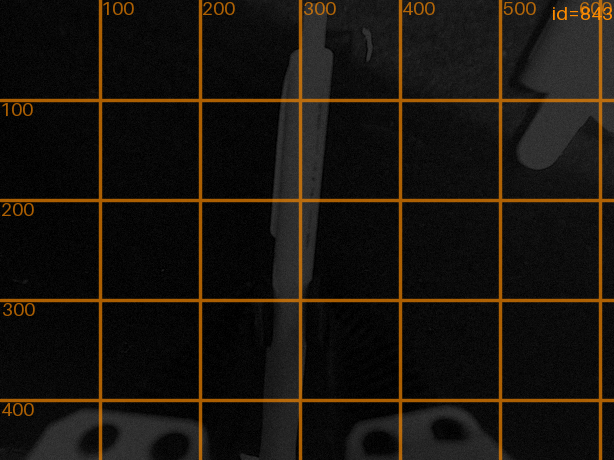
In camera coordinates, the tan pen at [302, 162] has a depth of 120 millimeters.
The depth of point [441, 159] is 137 millimeters.
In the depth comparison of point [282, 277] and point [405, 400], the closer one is point [405, 400].
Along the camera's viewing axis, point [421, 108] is 128 millimeters out.
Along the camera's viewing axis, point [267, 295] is 125 millimeters out.
